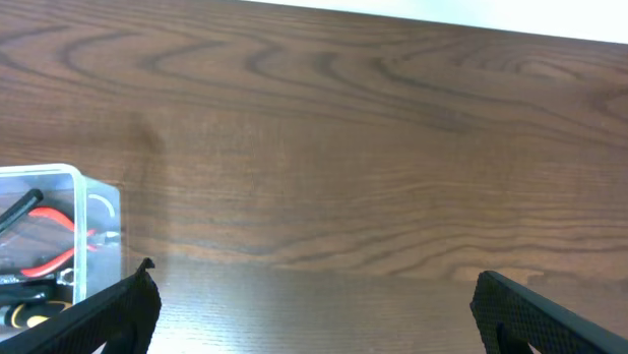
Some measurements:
**Question:** The point at x=138, y=325 and the point at x=378, y=104: which of them is farther from the lens?
**Answer:** the point at x=378, y=104

**Question:** The point at x=25, y=286 is how far from the camera? Report lengths in centimeters.
**Answer:** 36.2 cm

**Question:** Need depth of the point at x=546, y=204 from the camera. Report lengths in centimeters.
**Answer:** 43.5 cm

**Question:** From this vantage point, how far off is the point at x=37, y=161? Report lengths in centimeters.
**Answer:** 40.7 cm

**Question:** For this image, determine the depth of the point at x=18, y=116. Report lengths in centimeters.
**Answer:** 41.2 cm

**Question:** I want to know how far the point at x=416, y=166 is from the camera. Report lengths in centimeters.
**Answer:** 43.3 cm

